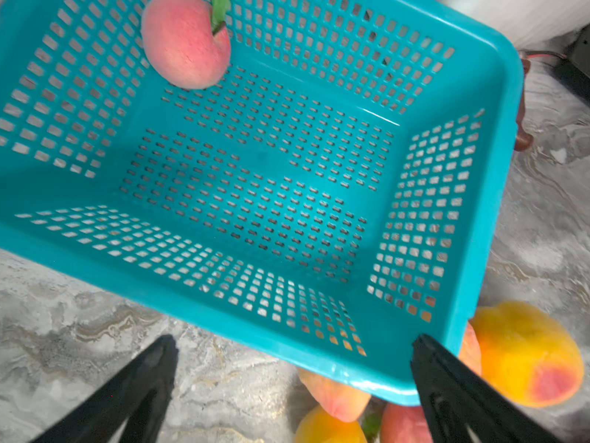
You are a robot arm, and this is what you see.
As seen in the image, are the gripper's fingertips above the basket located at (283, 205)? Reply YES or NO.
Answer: NO.
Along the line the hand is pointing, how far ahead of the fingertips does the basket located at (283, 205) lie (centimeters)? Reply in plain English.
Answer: Looking down the gripper's axis, the fingertips are behind the basket located at (283, 205) by 17.5 cm.
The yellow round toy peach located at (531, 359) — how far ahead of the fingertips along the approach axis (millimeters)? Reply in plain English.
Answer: The forward distance from the fingertips along the tool axis to the yellow round toy peach located at (531, 359) is 67 mm.
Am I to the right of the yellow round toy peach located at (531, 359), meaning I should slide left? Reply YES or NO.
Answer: NO
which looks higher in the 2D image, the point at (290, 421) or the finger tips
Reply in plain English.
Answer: In the 2D image, the finger tips appear higher than the point at (290, 421).
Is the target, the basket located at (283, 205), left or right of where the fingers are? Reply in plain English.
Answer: The basket located at (283, 205) is positioned to the gripper's left.
